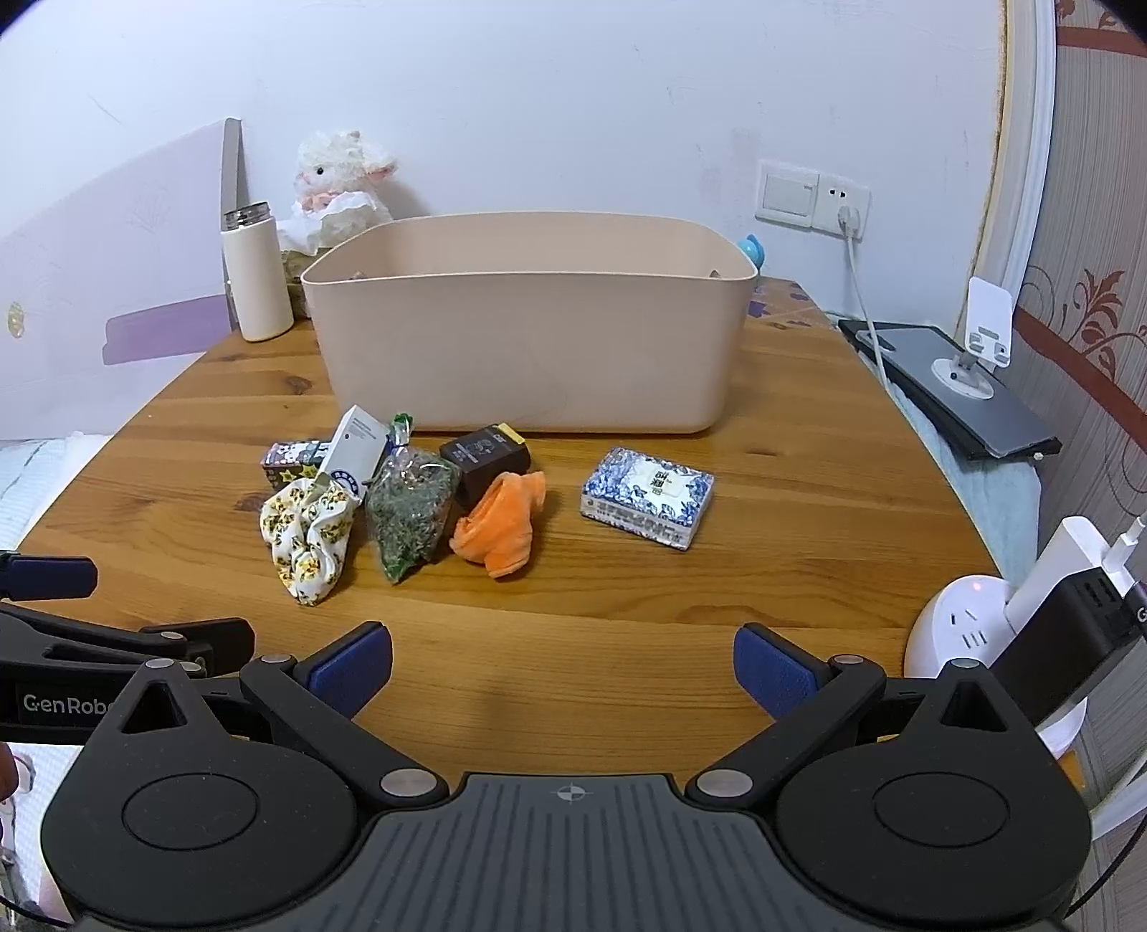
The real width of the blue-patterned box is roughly 2.6 inches.
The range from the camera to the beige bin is 11.8 inches.
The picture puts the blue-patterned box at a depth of 11.3 inches.
